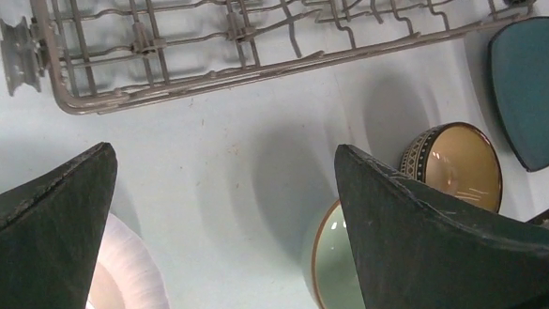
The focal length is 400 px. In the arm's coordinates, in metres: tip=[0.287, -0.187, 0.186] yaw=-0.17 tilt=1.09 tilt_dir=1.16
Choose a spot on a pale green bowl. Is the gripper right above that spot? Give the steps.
Pale green bowl: pixel (334, 276)
Going straight down, the gripper lands at: (127, 160)
Error right in the picture ≈ 0.181 m
Error up in the picture ≈ -0.102 m
Picture right, in the arm's axes = (cos(yaw), sin(yaw)) = (cos(-0.17), sin(-0.17)) = (0.986, -0.169)
Picture up, in the arm's axes = (-sin(yaw), cos(yaw)) = (0.169, 0.986)
Move = error right × picture right + error up × picture up = 0.181 × (0.986, -0.169) + (-0.102) × (0.169, 0.986) = (0.161, -0.131) m
Goal = tip + move = (0.287, -0.187) + (0.161, -0.131) = (0.448, -0.318) m
Length of the move = √(0.161² + (-0.131)²) = 0.208 m
Lined up (within 0.02 m)? 0.208 ≥ 0.02, so no
